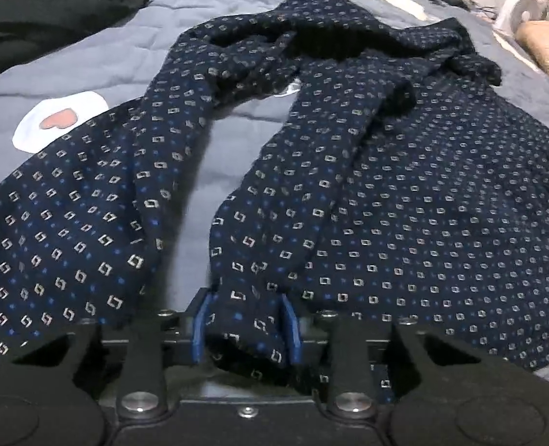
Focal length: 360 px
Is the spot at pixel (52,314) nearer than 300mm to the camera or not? yes
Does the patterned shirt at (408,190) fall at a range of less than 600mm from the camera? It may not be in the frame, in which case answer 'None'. yes
